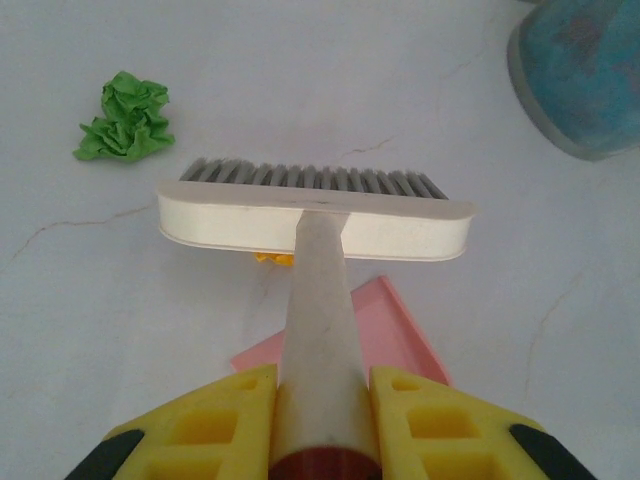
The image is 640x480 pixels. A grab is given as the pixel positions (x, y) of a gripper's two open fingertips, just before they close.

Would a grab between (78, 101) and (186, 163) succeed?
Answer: Yes

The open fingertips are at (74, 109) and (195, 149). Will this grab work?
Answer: Yes

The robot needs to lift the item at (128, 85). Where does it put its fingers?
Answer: [[62, 136], [188, 131]]

